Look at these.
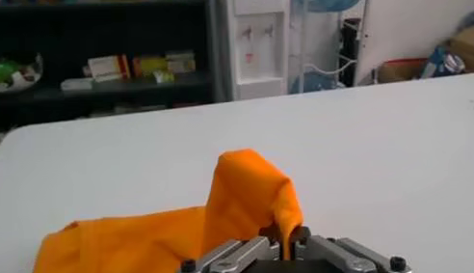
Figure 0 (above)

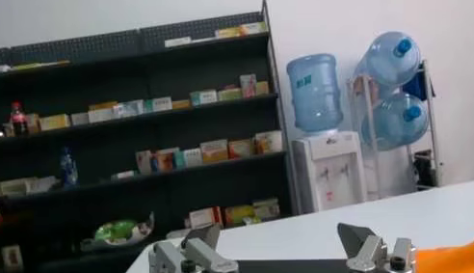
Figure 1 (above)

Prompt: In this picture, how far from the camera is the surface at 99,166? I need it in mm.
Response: 1958mm

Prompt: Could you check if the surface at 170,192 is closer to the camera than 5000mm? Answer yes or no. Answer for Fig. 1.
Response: yes

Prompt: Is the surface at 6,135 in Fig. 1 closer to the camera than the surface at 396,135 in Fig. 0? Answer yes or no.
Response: no

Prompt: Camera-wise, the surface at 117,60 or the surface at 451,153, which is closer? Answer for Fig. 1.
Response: the surface at 117,60

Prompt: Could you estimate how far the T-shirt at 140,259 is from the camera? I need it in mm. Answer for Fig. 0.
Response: 315mm

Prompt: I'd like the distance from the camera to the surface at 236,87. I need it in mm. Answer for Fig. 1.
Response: 1826mm

